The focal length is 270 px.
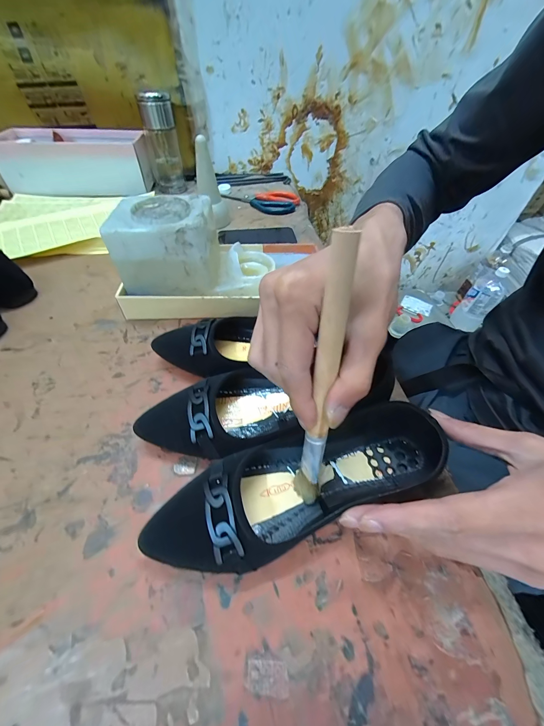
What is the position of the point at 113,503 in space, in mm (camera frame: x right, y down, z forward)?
(-135, 119, 233)

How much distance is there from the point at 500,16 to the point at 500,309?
71.2cm

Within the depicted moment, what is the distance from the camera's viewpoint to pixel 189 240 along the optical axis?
1.015 ft

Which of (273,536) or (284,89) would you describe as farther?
(284,89)

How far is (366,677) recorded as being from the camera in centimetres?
17.2

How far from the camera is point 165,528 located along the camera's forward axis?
20.0 cm

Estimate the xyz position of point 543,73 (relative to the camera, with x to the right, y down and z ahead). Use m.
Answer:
(0.206, -0.220, 0.209)

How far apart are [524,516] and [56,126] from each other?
968mm

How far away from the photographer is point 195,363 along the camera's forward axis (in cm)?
29.1

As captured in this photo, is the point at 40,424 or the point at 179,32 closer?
the point at 40,424

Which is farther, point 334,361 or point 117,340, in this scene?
point 117,340

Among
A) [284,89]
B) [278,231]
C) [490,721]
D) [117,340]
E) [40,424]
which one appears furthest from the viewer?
[284,89]

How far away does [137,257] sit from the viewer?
1.060ft

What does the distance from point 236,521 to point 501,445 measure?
18.8 centimetres

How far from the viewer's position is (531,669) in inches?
6.90

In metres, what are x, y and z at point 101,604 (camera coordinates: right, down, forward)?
(-0.119, 0.169, 0.192)

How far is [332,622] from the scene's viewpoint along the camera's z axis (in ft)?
0.617

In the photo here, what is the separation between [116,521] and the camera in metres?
0.225

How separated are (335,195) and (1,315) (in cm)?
81.6

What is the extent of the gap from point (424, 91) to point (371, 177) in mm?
190

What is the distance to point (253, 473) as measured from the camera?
0.246 meters

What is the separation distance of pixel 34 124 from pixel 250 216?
20.53 inches

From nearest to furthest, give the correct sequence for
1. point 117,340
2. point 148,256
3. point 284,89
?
point 148,256 < point 117,340 < point 284,89
